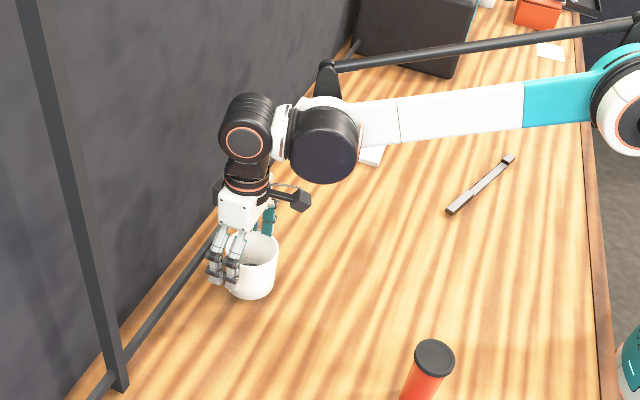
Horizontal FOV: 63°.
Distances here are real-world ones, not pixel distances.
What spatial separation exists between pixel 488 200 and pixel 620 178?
2224mm

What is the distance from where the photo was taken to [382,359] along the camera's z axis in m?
0.862

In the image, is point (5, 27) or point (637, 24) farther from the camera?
point (637, 24)

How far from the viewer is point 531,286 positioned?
1029 millimetres

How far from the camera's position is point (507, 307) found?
98.1cm

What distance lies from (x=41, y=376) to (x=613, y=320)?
2.203 metres

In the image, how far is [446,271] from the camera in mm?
1029

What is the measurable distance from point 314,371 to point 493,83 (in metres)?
1.195

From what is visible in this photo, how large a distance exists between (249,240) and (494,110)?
0.472m

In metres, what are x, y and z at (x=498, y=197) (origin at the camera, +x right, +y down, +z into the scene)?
(0.416, -0.006, 1.229)

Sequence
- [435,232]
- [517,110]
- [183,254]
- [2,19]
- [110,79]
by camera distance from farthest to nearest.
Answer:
[435,232] → [183,254] → [517,110] → [110,79] → [2,19]

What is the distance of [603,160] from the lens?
3121mm

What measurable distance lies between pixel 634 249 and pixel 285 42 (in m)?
2.191

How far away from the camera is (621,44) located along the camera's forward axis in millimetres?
644

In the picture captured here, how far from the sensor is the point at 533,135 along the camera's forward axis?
4.797ft

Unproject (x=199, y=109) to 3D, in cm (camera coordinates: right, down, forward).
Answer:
(-19.8, -14.8, 86.5)

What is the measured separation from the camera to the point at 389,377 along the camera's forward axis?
2.752 feet

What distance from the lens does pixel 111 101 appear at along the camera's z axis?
63.1 centimetres

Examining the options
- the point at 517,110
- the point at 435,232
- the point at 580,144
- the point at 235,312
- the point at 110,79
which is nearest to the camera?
the point at 110,79

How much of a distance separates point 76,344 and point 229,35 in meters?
0.534

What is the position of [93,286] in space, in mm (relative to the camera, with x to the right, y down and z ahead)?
(-261, 100, 607)

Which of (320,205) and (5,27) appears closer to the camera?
(5,27)

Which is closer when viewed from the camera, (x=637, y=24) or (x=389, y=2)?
(x=637, y=24)
